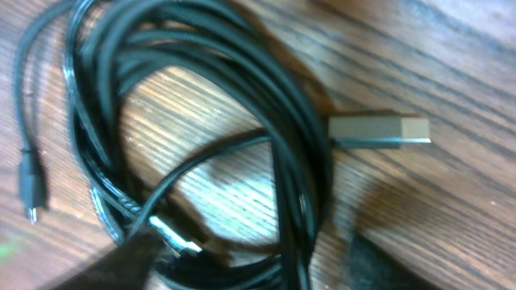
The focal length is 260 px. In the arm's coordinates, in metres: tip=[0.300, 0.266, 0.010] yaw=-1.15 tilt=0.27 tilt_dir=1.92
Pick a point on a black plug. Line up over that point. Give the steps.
Black plug: pixel (31, 178)
Where the gripper would land: (267, 209)
Error right in the image: about -0.135 m
Error up in the image: about -0.005 m, ignoring height (the point only appears above the landing spot because of the viewpoint)
Image right, in the arm's axes = (cos(yaw), sin(yaw)) = (cos(-1.15), sin(-1.15)) = (0.408, -0.913)
Image up, in the arm's axes = (-sin(yaw), cos(yaw)) = (0.913, 0.408)
Move = error right * image right + error up * image up = -0.135 * (0.408, -0.913) + (-0.005) * (0.913, 0.408) = (-0.060, 0.121) m
Target = tip + move = (0.300, 0.266) + (-0.060, 0.121) = (0.240, 0.387) m
Distance to move = sqrt((-0.060)^2 + 0.121^2) = 0.135 m
Lined up before moving (within 0.02 m)? 0.135 >= 0.02, so no
